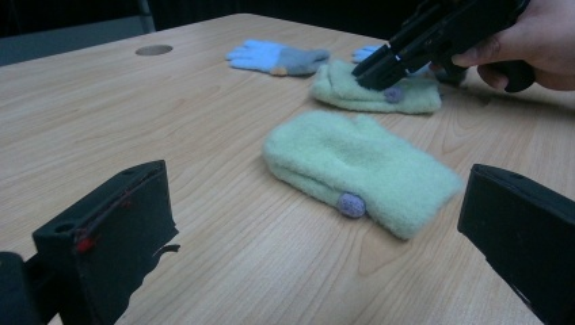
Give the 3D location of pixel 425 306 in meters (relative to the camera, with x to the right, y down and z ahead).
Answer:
(0.060, 0.063, 0.128)

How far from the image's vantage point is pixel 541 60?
22.7 cm

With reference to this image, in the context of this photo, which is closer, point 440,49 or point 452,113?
point 440,49

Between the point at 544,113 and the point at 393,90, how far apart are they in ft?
0.467

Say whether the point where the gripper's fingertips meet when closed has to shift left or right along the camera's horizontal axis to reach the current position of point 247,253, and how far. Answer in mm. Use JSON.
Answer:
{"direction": "left", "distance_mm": 30}

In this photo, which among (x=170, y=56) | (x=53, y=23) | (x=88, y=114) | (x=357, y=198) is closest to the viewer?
(x=357, y=198)

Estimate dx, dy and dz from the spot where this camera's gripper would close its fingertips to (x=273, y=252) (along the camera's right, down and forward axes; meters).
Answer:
(-0.017, 0.038, 0.036)

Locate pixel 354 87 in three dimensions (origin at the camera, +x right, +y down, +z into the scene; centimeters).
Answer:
(5.9, -6.7, 26.0)

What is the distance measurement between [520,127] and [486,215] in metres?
0.224

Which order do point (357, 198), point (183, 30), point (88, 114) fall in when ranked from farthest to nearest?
point (183, 30)
point (88, 114)
point (357, 198)

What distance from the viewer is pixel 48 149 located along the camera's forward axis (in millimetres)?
221

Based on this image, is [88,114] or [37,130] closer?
[37,130]

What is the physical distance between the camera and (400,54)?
23.9 cm

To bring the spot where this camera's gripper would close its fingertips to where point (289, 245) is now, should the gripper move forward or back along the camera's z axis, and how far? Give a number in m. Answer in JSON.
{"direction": "forward", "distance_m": 0.040}

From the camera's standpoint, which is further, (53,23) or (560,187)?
(53,23)

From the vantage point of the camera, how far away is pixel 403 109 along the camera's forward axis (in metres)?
0.261

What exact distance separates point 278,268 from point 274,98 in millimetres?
186

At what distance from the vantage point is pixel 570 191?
0.609 ft

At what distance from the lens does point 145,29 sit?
126.9 cm

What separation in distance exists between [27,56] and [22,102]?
1.163m

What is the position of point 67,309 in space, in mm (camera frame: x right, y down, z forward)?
(-44, 29, 58)

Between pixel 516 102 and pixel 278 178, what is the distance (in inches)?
10.14

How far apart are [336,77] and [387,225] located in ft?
0.519

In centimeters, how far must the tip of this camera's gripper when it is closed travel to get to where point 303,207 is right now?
6.4

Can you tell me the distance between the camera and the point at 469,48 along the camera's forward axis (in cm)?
21.8

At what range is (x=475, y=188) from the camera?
3.31 inches

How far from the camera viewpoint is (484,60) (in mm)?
230
